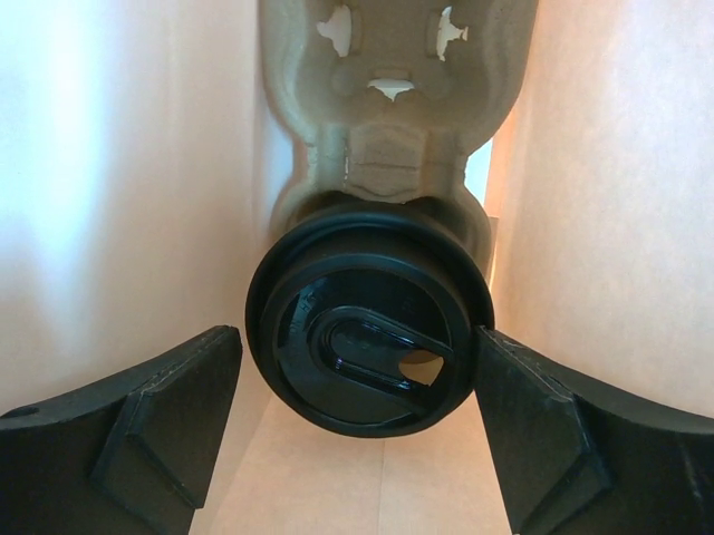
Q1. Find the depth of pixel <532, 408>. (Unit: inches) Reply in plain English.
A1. The camera sees pixel <532, 408> at a depth of 4.0 inches.

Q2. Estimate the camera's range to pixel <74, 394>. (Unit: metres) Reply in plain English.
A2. Pixel <74, 394> is at a depth of 0.087 metres.

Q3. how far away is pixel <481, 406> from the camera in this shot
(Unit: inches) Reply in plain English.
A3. Relative to the camera, pixel <481, 406> sits at a depth of 5.6 inches.

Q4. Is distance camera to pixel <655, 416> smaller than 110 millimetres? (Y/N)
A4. Y.

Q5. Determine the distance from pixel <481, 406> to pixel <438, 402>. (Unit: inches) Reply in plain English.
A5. The segment joining pixel <481, 406> and pixel <438, 402> has a length of 0.6 inches.

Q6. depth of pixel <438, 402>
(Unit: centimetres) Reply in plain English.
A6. The estimated depth of pixel <438, 402> from the camera is 14.0 centimetres.

